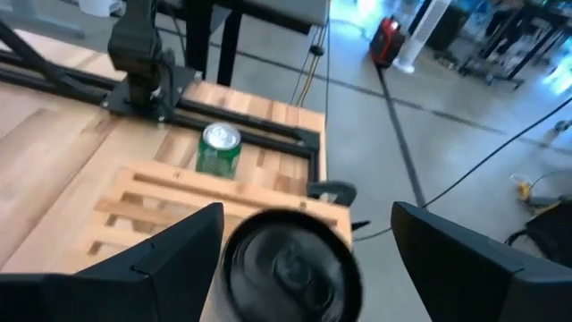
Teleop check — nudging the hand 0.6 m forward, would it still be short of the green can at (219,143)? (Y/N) N.
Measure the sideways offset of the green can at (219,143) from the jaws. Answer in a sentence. For the fingers to line up with the green can at (219,143), the hand should shift 4.1 in to the left.
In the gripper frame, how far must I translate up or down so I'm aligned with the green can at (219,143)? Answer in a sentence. The TCP, moving up or down in the gripper frame to center on the green can at (219,143), needs to go 2.7 in down.
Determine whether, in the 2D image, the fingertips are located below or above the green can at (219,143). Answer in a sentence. In the 2D image, the fingertips are below the green can at (219,143).
